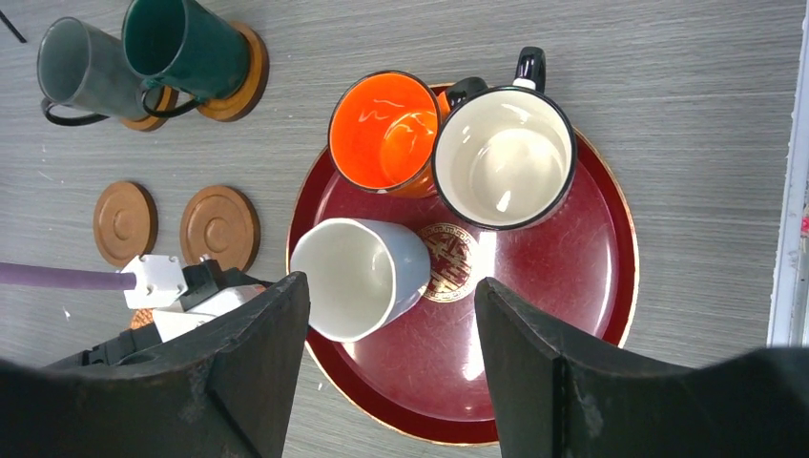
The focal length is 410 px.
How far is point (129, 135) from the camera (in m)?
0.529
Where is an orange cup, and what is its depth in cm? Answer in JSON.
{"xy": [388, 114], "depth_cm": 35.8}
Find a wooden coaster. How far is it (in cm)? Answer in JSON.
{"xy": [220, 234], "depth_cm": 46.2}
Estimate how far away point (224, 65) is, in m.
0.411
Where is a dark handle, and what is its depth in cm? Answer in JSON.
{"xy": [531, 54], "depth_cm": 25.6}
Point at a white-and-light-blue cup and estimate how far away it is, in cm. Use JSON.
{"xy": [361, 258], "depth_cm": 31.8}
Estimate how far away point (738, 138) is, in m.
0.288
